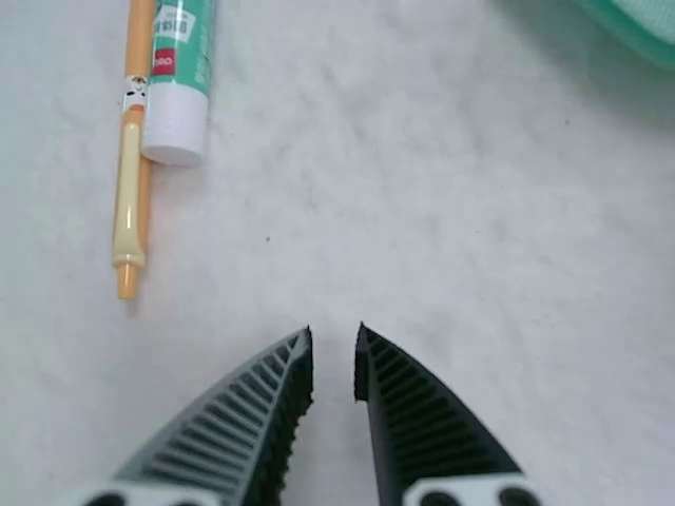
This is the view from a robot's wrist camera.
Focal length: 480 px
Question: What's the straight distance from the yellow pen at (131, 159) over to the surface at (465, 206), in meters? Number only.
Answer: 0.118

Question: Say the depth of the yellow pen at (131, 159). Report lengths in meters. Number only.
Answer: 0.173

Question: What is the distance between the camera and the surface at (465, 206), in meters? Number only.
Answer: 0.154

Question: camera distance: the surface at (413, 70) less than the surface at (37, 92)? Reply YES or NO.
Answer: YES

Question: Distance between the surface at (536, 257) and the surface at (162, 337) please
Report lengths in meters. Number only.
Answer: 0.129

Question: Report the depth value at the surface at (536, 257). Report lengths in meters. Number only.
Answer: 0.148

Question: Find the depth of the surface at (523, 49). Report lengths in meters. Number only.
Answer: 0.155

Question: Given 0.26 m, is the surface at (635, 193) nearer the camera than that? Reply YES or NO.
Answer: YES

